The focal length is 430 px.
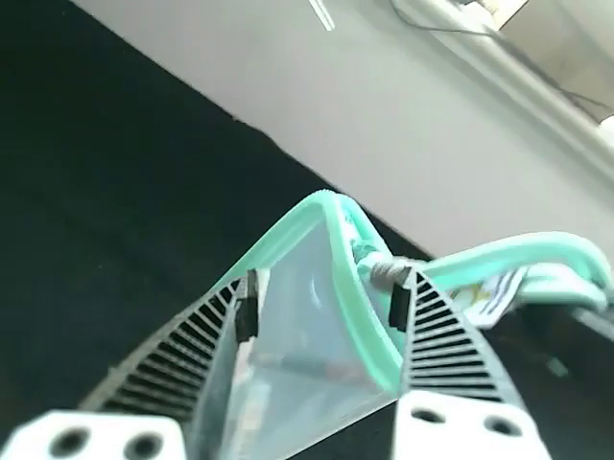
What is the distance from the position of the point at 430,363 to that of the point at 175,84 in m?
0.603

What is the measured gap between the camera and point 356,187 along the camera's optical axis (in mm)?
630

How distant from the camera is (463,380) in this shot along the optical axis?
0.284 ft

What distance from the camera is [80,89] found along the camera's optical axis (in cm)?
62.2

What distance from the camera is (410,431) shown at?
7.3 centimetres

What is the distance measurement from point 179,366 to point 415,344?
5.3 cm

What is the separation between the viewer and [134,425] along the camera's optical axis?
0.245ft

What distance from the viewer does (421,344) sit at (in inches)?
3.91

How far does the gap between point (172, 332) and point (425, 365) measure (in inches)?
2.32

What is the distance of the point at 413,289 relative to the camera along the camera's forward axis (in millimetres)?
124

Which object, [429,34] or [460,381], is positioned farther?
[429,34]

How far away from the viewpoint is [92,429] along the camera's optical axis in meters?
0.074

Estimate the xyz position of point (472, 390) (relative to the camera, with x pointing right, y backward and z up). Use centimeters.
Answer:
(3.2, -8.5, -3.1)

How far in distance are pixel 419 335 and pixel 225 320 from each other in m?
0.049

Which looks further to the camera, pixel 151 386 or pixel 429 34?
pixel 429 34

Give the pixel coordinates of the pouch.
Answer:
(309, 331)

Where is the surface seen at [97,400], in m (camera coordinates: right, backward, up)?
(-0.040, -0.084, -0.033)
